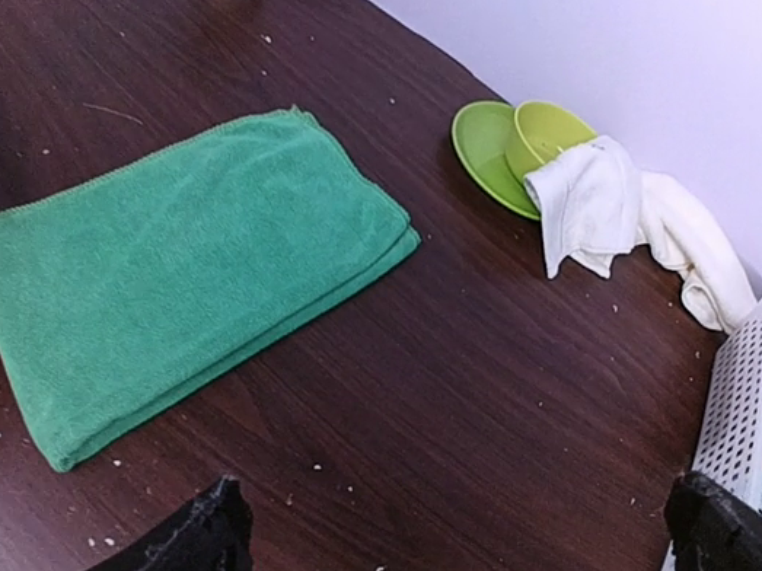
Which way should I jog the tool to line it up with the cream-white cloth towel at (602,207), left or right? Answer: Right, no doubt.
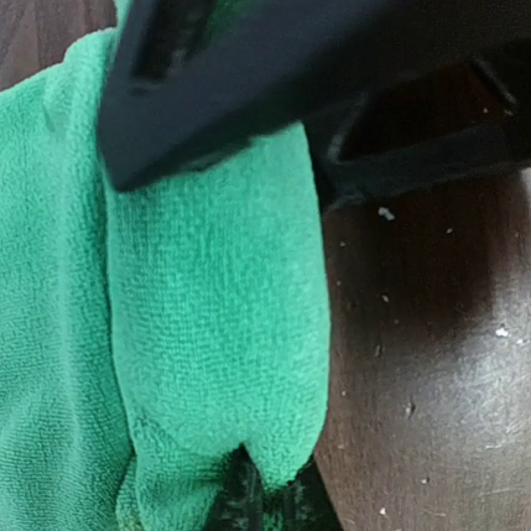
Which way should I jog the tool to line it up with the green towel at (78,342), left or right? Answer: Left, no doubt.
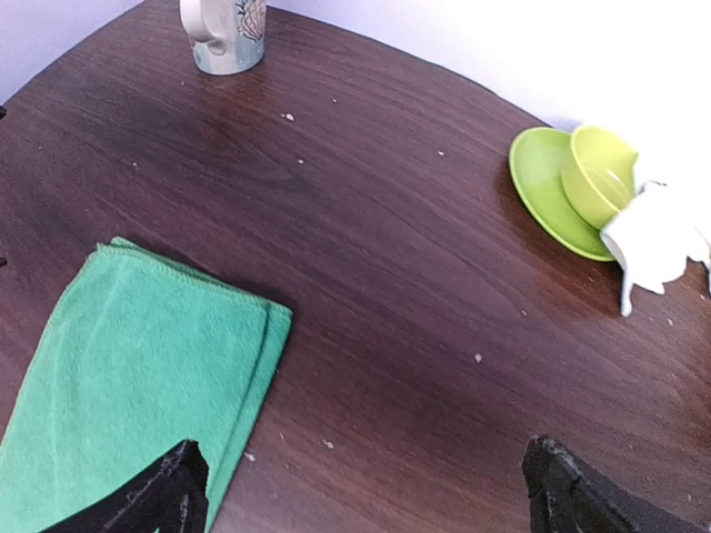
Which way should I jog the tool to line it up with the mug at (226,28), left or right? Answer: Left, no doubt.
